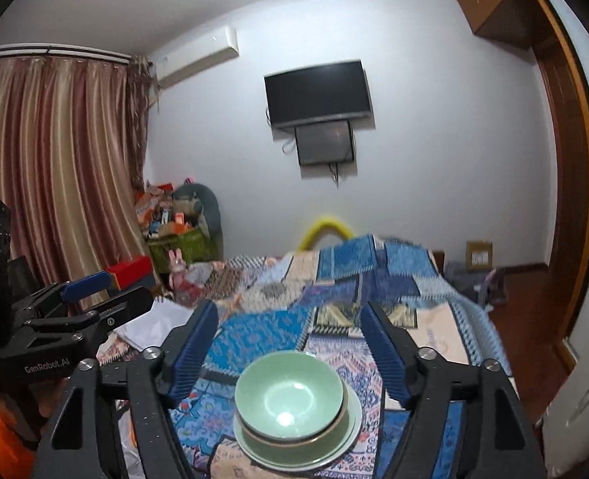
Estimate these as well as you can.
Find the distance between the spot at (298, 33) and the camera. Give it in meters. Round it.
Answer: 1.44 meters
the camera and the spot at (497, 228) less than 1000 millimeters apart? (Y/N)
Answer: N
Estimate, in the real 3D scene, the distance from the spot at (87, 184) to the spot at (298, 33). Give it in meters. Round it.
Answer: 2.04 meters
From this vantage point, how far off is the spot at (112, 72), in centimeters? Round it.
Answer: 144 centimeters
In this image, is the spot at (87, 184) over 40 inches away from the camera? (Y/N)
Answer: Y
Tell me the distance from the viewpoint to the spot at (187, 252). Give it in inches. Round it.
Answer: 69 inches
